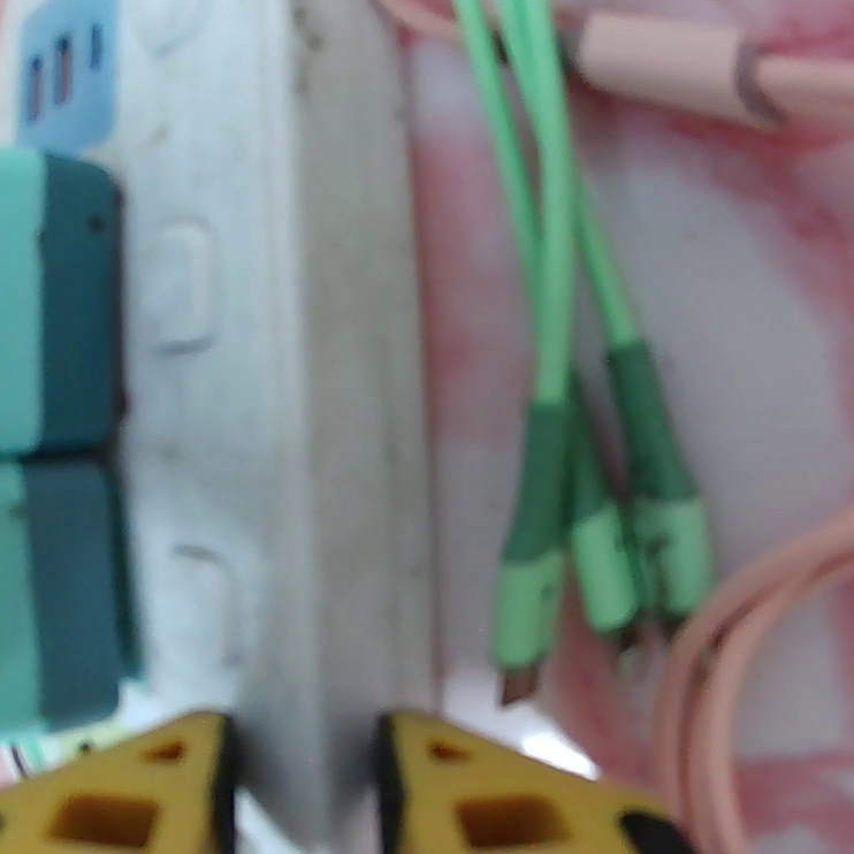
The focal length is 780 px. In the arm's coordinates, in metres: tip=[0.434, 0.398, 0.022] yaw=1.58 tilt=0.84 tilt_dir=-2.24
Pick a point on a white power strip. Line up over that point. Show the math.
White power strip: pixel (249, 130)
Going straight down, the gripper lands at: (330, 756)
Error right in the picture ≈ -0.004 m
Error up in the picture ≈ 0.078 m
Picture right, in the arm's axes = (cos(yaw), sin(yaw)) = (cos(1.58), sin(1.58)) = (-0.009, 1.000)
Picture up, in the arm's axes = (-sin(yaw), cos(yaw)) = (-1.000, -0.009)
Move = error right × picture right + error up × picture up = -0.004 × (-0.009, 1.000) + 0.078 × (-1.000, -0.009) = (-0.078, -0.005) m
Goal = tip + move = (0.434, 0.398) + (-0.078, -0.005) = (0.356, 0.393) m
Distance to move = √((-0.078)² + (-0.005)²) = 0.078 m
Lined up already (within 0.02 m)? 0.078 ≥ 0.02, so no
